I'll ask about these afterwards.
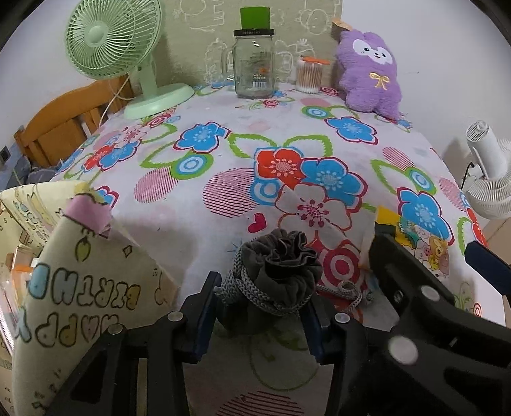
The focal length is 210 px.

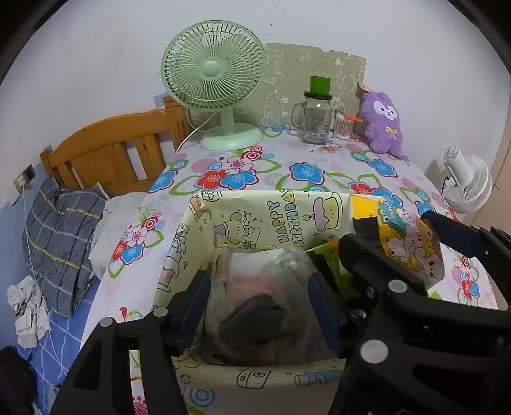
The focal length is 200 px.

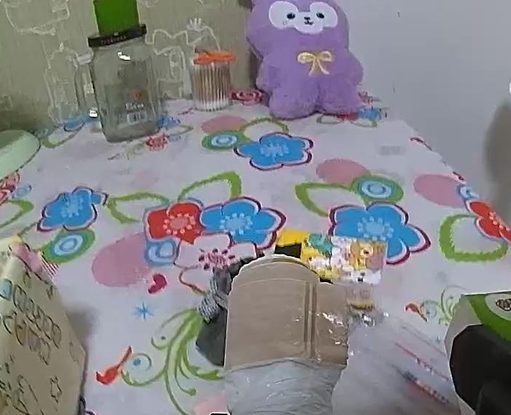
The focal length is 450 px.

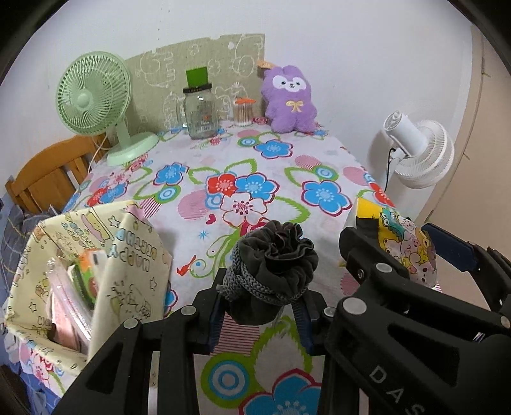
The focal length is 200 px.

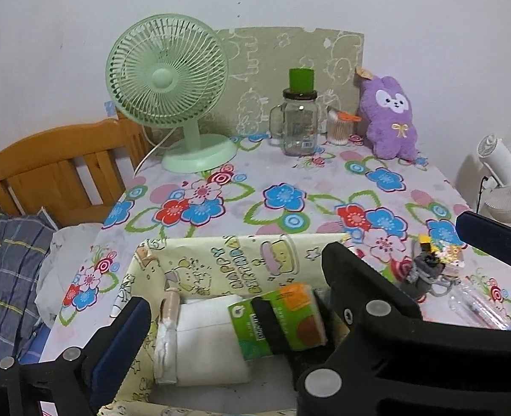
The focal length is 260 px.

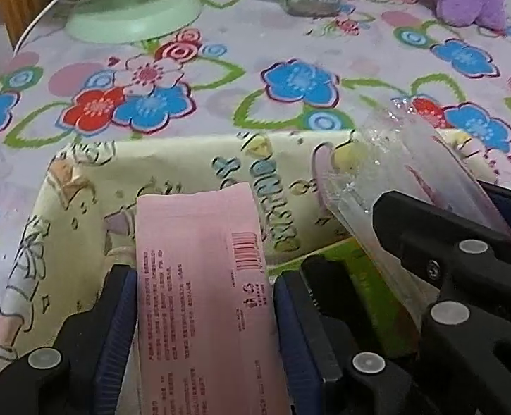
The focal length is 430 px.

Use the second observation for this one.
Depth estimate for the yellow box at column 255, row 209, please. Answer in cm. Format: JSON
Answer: {"value_cm": 18.5}
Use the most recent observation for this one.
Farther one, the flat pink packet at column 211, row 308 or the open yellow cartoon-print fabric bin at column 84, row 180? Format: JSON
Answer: {"value": "open yellow cartoon-print fabric bin"}
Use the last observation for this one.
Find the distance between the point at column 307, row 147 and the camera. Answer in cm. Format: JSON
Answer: {"value_cm": 18.6}
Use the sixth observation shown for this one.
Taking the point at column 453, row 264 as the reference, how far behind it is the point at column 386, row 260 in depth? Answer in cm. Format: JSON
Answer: {"value_cm": 5.9}
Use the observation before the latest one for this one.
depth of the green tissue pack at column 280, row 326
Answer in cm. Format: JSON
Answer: {"value_cm": 19.3}
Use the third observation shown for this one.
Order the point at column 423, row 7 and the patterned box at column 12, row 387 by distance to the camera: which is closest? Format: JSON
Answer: {"value": "patterned box at column 12, row 387"}
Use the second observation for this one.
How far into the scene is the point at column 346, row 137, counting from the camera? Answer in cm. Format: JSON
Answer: {"value_cm": 52.3}
